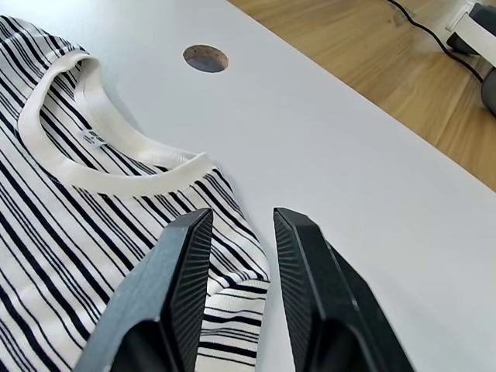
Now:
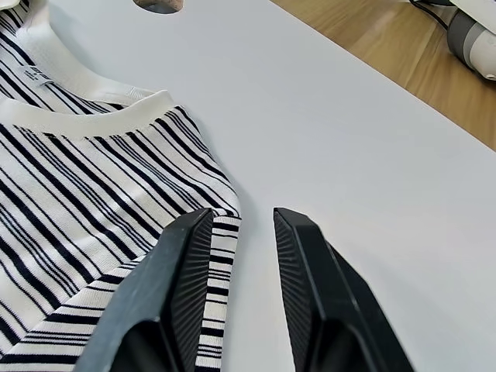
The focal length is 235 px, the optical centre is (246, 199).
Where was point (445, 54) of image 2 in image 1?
[478, 108]
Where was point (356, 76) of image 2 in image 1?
[386, 134]
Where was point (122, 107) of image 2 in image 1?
[166, 169]
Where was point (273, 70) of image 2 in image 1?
[305, 129]
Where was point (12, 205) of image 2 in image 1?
[70, 263]
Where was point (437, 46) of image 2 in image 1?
[470, 99]
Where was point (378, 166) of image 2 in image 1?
[404, 232]
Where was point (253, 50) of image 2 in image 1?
[287, 109]
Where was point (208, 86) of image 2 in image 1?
[244, 145]
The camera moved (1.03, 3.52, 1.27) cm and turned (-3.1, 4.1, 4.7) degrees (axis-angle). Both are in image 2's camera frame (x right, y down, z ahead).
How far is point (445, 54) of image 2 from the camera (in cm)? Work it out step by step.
In image 1: (478, 108)
Lens distortion: small
Without the rotation = (478, 108) rotated by (3.1, -4.1, -4.7) degrees = (444, 82)
Disparity in y = 82 - 54 = 28 px
Pixels from centre = 82 - 199 = -117 px
Depth = (focal length * move down - pixels from centre * move ahead) / disparity = (235 * 3.52 - (-117) * 1.27) / 28 = (827.2 - (-148.59)) / 28 = 975.79 / 28 = 34.8 cm
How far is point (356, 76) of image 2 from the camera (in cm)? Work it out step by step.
In image 1: (386, 134)
Lens distortion: small
Without the rotation = (386, 134) rotated by (3.1, -4.1, -4.7) degrees = (360, 112)
Disparity in y = 112 - 76 = 36 px
Pixels from centre = 112 - 199 = -87 px
Depth = (focal length * move down - pixels from centre * move ahead) / disparity = (235 * 3.52 - (-87) * 1.27) / 36 = (827.2 - (-110.49)) / 36 = 937.69 / 36 = 26.0 cm
